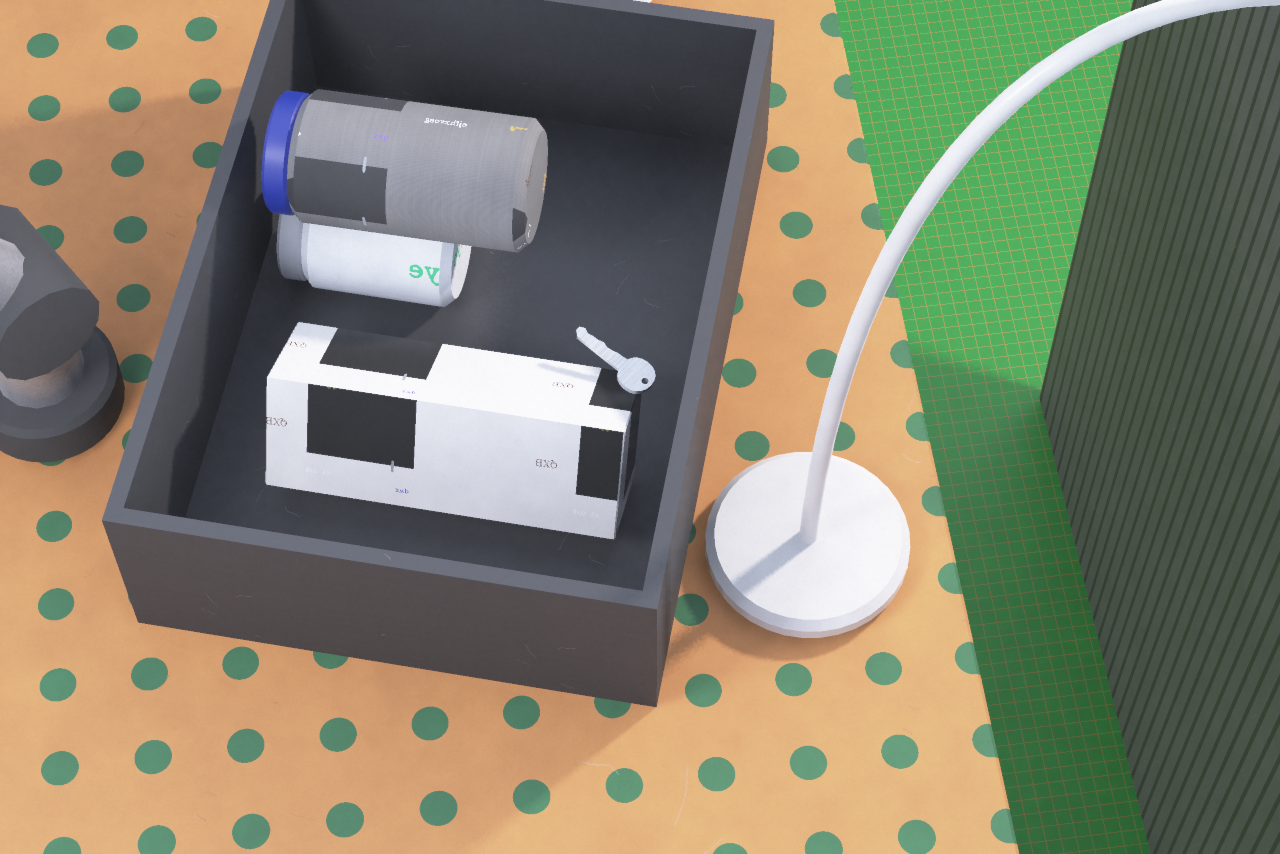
Input: Calculate the distance from the key near (624, 367) to the spot at (1105, 513). Use feet. Answer in a sentence.
Output: The segment joining the key near (624, 367) and the spot at (1105, 513) has a length of 3.5 ft.
Input: What is the depth value of the spot at (58, 240)? Use feet. Answer in a sentence.
Output: The camera is separated from the spot at (58, 240) by 5.5 ft.
Input: From the camera, how far is the box near (451, 430)? Use feet. Answer in a sentence.
Output: The distance between the camera and the box near (451, 430) comes out to 5.0 ft.
Input: The box near (451, 430) to the jar near (405, 168), how far? Use feet. Answer in a sentence.
Output: Measured point to point, the box near (451, 430) and the jar near (405, 168) are 0.5 ft apart.
